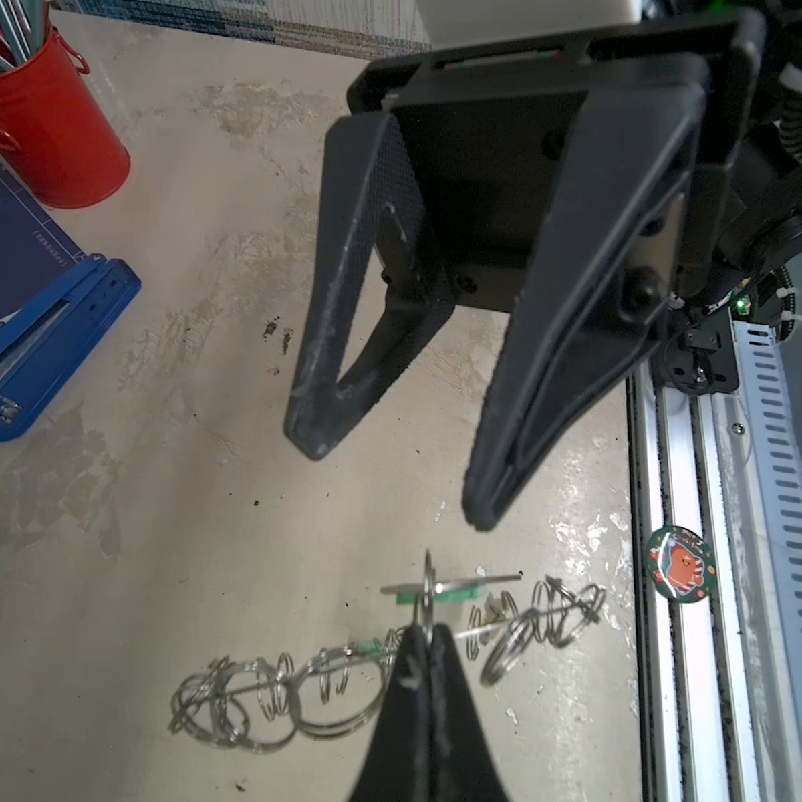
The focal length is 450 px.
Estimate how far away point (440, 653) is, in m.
0.082
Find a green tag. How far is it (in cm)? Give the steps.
Position in the image: (679, 555)
Edges: (645, 564), (714, 564)
Apparent span = 714 − 645 = 69 px
Real span ≈ 5.0 cm
Distance from the camera = focal length × real span ÷ apparent span = 450 × 5.0 ÷ 69 = 32.6 cm
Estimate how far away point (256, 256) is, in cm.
41.7
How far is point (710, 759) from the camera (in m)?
0.286
